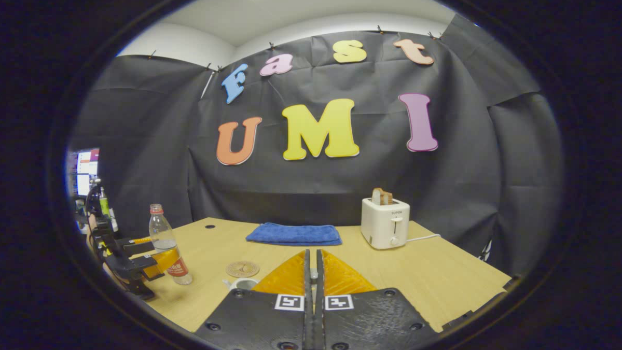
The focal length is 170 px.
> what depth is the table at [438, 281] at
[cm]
~21.9 cm.
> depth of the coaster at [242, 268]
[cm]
~37.6 cm.
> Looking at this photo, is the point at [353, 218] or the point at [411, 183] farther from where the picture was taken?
The point at [353, 218].
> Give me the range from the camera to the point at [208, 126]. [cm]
~90.2 cm.
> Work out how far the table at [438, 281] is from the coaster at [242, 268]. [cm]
~49.6 cm.
